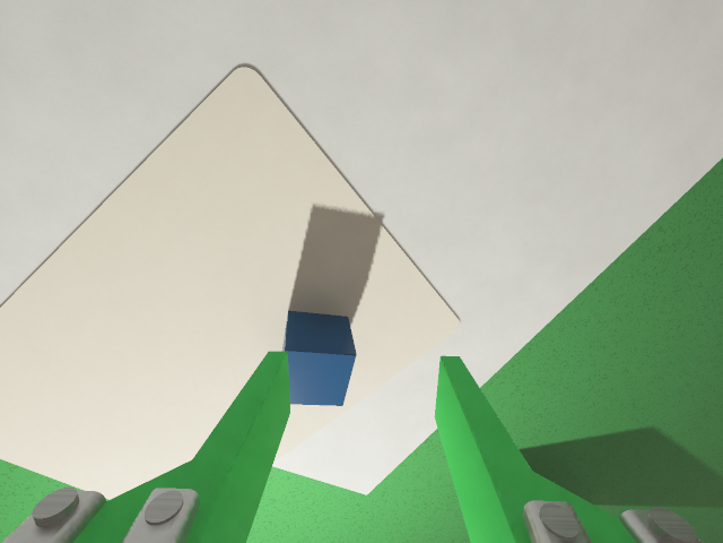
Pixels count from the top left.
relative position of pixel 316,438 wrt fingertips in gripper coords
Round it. left: 5 centimetres; down: 20 centimetres; forward: 19 centimetres
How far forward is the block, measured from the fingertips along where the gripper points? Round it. about 12 centimetres
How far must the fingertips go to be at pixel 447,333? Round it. about 22 centimetres
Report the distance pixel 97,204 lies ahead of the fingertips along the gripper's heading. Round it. about 12 centimetres
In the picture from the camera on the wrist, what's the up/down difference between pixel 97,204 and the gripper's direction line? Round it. up: 4 centimetres
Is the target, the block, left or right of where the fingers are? left
